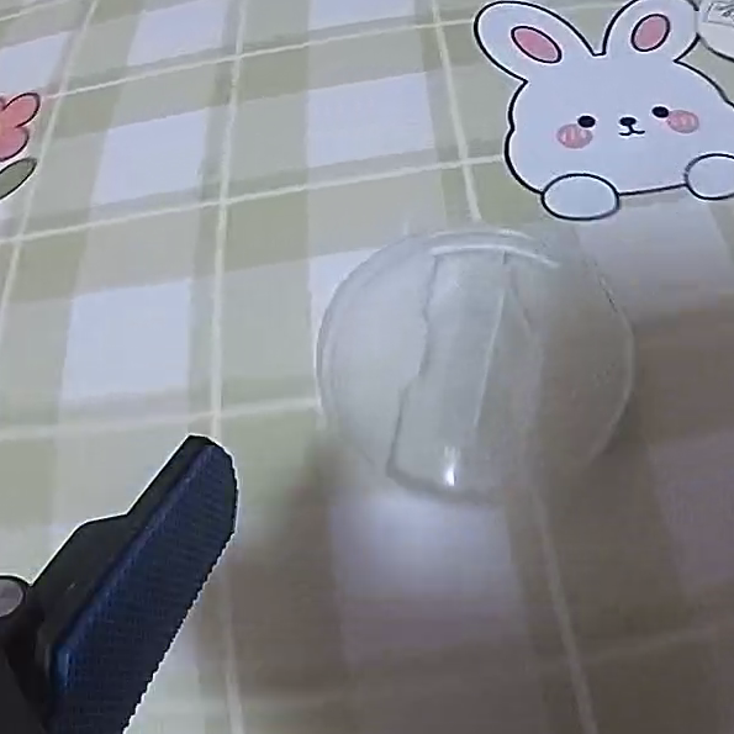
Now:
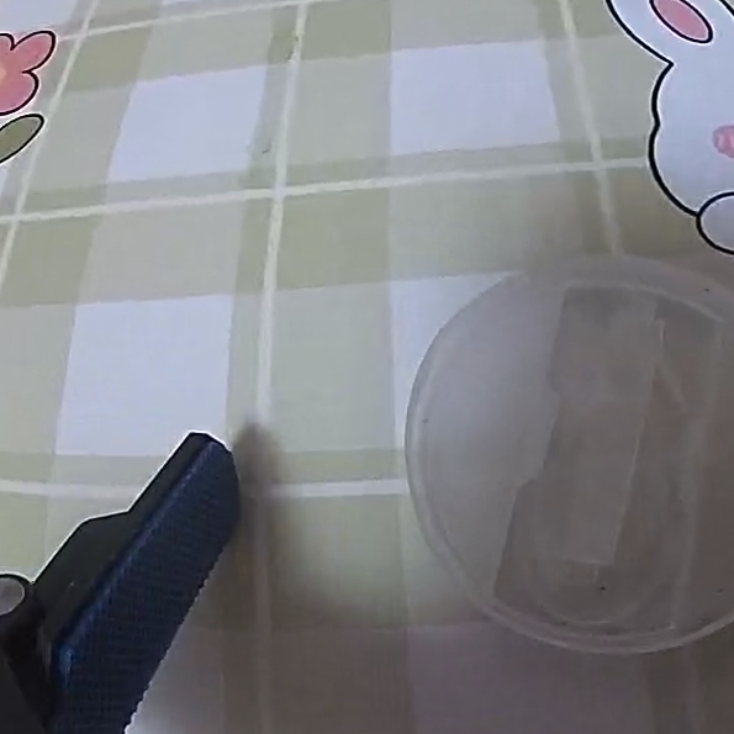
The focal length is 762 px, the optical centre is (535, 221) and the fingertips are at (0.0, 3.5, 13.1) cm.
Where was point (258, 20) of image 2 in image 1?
[203, 73]
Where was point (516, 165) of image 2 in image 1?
[402, 167]
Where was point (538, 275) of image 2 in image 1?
[417, 242]
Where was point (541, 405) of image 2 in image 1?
[416, 332]
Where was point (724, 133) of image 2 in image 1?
[567, 131]
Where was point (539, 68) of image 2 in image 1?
[421, 94]
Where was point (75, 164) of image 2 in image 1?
[65, 194]
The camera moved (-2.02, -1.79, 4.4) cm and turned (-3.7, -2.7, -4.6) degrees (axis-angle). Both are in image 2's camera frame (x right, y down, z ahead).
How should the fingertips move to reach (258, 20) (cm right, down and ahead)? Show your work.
Match in image 1: (203, 73)
Lens distortion: too large to triangulate
Estimated depth ≈ 17.8 cm
Right of the camera ≈ -7.0 cm
Down from the camera ≈ -5.1 cm
Offset = (right, down, depth) - fingertips = (-7.0, -5.1, 17.8) - (0.0, 3.5, 13.1) = (-7.0, -8.6, 4.7) cm
Between the fingers? no
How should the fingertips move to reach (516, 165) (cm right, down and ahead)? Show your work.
Match in image 1: (402, 167)
Lens distortion: small
With the camera's turn undone = (402, 167) rotated by (3.7, 2.7, 4.6) degrees = (445, 109)
Parallax in x = 445 - 516 = -71 px
Pixels from centre = 445 - 535 = -90 px
Depth = (focal length × move right - pixels from centre × move ahead) / parallax = (762 × (-2.02) - (-90) × 4.4) / (-71) = (-1539.24 - (-396)) / (-71) = -1143.24 / (-71) = 16.1 cm
Right of the camera = (x - centre x) × depth / focal length = (516 - 535) × 16.1 / 762 = -0.4 cm
Down from the camera = (y - centre y) × depth / focal length = (165 - 221) × 16.1 / 762 = -1.2 cm
Offset = (right, down, depth) - fingertips = (-0.4, -1.2, 16.1) - (0.0, 3.5, 13.1) = (-0.4, -4.7, 3.0) cm
Between the fingers? no
